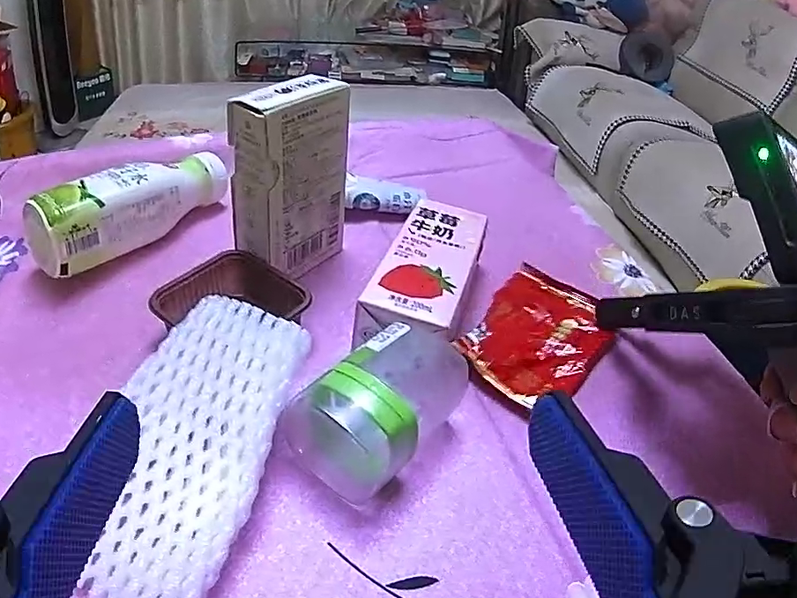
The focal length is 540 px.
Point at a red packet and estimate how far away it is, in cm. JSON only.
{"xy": [540, 340], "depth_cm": 29.0}
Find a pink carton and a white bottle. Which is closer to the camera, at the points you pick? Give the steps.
Pink carton: at (418, 284), depth ~ 27.5 cm
White bottle: at (79, 224), depth ~ 30.4 cm
Compare the depths: 27.5 < 30.4
Closer: pink carton
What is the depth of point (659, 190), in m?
1.201
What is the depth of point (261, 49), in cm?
252.6
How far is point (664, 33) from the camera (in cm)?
180.7
